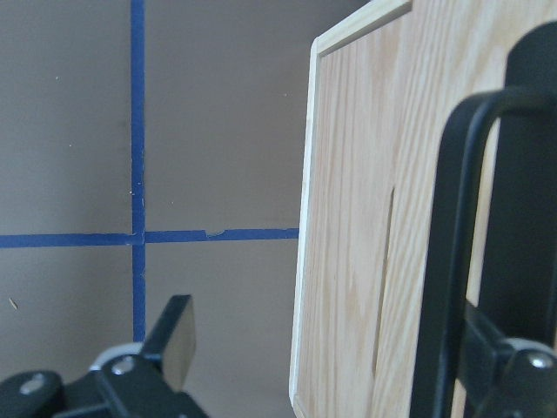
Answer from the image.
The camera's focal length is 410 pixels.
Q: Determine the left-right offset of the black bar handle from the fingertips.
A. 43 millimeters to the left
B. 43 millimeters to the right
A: B
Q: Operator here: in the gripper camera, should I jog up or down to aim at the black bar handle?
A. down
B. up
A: B
